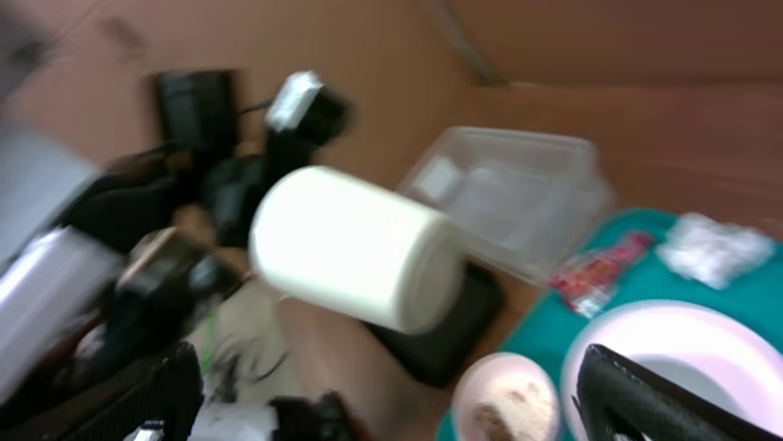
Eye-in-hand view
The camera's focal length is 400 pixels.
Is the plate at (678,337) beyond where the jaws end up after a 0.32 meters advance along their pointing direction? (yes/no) No
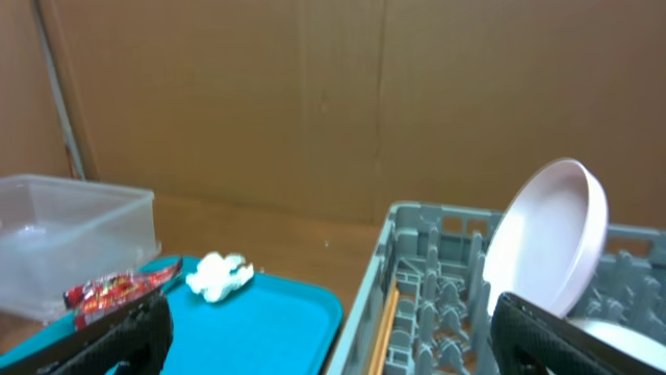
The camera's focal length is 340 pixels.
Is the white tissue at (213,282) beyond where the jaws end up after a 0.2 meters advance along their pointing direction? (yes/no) Yes
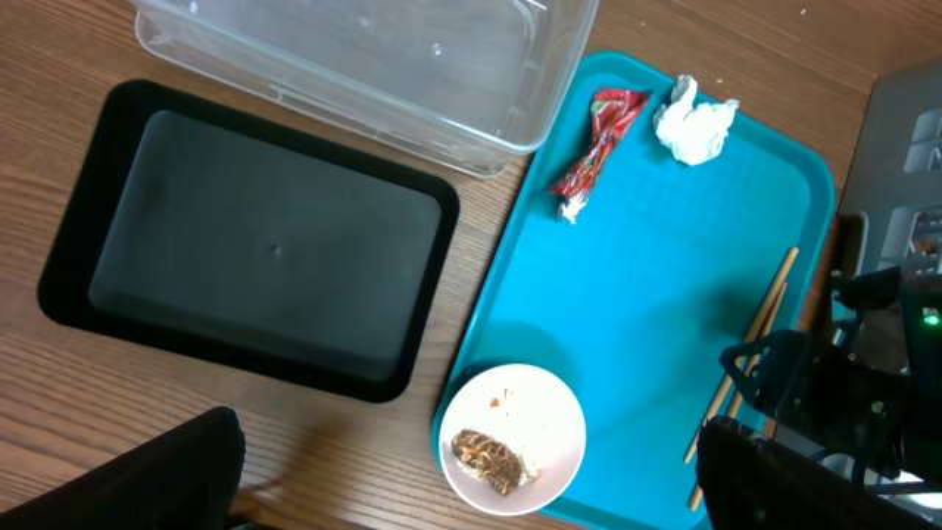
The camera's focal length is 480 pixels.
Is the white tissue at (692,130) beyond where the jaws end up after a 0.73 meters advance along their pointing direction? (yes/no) No
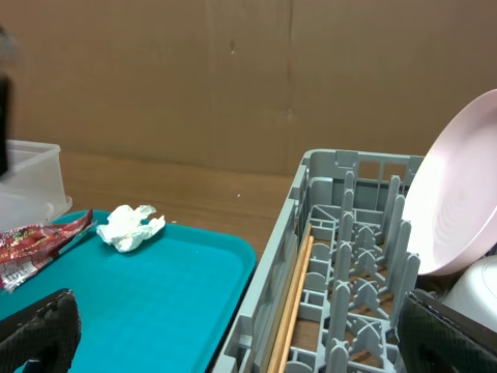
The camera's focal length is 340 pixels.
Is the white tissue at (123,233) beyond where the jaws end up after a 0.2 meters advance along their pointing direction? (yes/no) Yes
